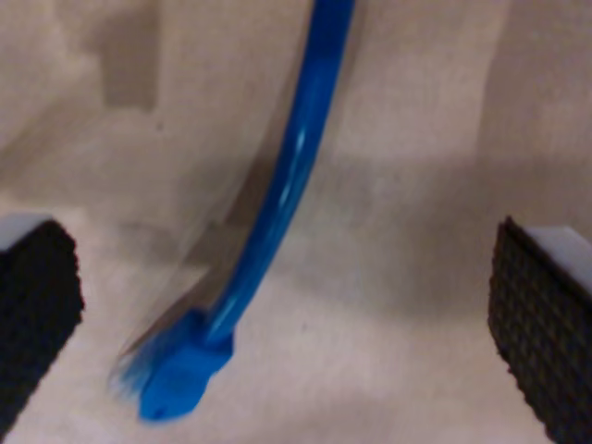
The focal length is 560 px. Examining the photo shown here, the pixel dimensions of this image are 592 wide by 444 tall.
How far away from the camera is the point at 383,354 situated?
0.619 feet

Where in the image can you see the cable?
(278, 203)

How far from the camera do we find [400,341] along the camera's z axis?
0.18 metres

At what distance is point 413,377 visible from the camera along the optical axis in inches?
7.71

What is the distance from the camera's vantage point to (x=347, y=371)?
19.4 cm
